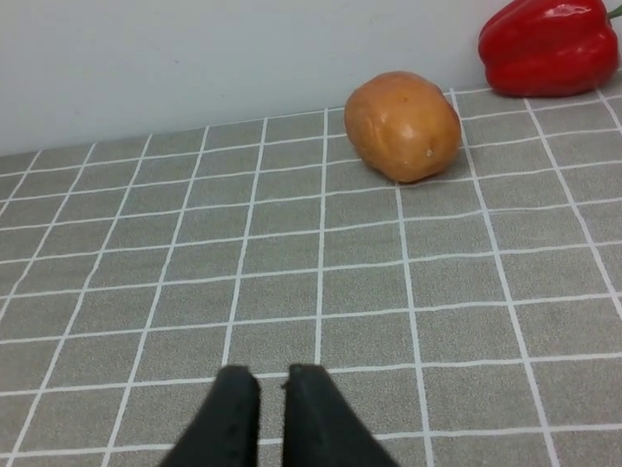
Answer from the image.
When the point at (345, 158) and the point at (177, 341) are compared by distance to the camera, the closer is the point at (177, 341).
When the point at (278, 301) and the point at (17, 176) are compared by distance to the camera, the closer is the point at (278, 301).
When the point at (318, 103) and the point at (596, 381) are compared by distance to the camera, the closer is the point at (596, 381).
The camera is separated from the point at (524, 55) by 20.3 inches.
The straight-line distance between the point at (17, 176) and the point at (278, 301) is 11.1 inches.
